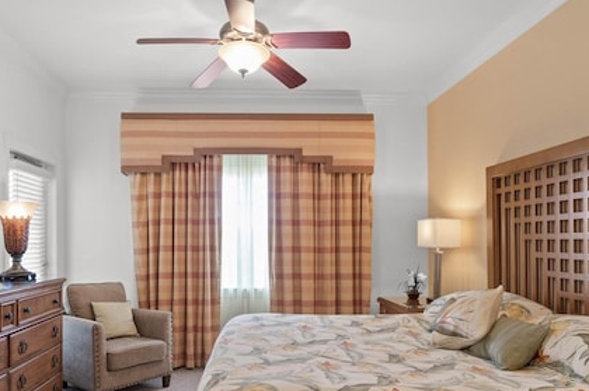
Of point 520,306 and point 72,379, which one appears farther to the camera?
point 72,379

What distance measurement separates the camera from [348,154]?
16.4 feet

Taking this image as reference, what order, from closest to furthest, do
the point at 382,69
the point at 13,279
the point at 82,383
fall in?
the point at 13,279
the point at 82,383
the point at 382,69

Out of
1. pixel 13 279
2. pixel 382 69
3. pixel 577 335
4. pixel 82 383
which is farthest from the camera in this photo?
pixel 382 69

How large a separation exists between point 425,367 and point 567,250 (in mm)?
1255

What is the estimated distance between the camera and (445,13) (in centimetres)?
340

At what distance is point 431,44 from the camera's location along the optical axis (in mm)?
3931

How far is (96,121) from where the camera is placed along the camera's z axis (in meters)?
4.82

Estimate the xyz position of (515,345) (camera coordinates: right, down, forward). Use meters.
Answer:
(1.06, 0.73, 2.36)

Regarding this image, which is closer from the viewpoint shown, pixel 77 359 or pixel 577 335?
pixel 577 335

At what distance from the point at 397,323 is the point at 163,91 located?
10.7ft

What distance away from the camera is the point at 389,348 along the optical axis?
104 inches

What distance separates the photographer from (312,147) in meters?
4.95

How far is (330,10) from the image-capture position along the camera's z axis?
128 inches

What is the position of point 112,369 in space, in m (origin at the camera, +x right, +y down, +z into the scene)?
(-1.43, 1.37, 3.54)

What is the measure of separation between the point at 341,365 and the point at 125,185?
338cm

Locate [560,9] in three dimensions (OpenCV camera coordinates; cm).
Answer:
(163, -115, 309)

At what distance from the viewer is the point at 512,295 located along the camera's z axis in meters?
3.18

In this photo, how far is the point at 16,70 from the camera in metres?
3.71

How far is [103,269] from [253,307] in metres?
1.64

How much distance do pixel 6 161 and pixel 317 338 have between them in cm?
274

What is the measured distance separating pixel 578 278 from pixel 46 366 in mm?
3349

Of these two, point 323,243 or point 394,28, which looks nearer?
point 394,28
